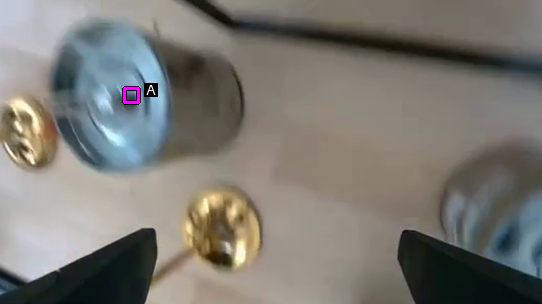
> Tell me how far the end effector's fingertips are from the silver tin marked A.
11 centimeters
